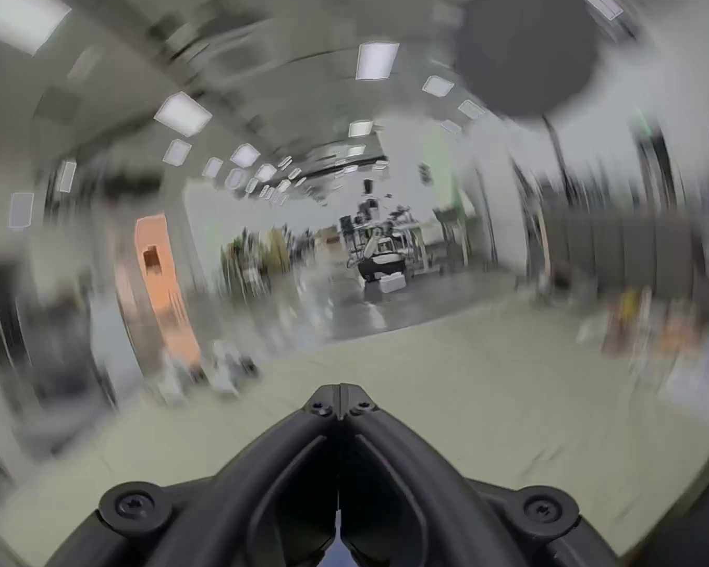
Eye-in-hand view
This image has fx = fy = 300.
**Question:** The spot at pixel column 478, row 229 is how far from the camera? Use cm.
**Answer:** Looks like 398.6 cm.

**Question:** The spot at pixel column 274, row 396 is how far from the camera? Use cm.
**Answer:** Looks like 90.4 cm.

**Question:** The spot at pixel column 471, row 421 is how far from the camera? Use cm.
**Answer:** Looks like 64.1 cm.

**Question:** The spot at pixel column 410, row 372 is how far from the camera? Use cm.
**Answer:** Looks like 94.5 cm.

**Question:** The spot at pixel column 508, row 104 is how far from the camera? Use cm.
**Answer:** Looks like 113.2 cm.

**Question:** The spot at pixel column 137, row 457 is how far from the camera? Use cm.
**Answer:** Looks like 57.3 cm.

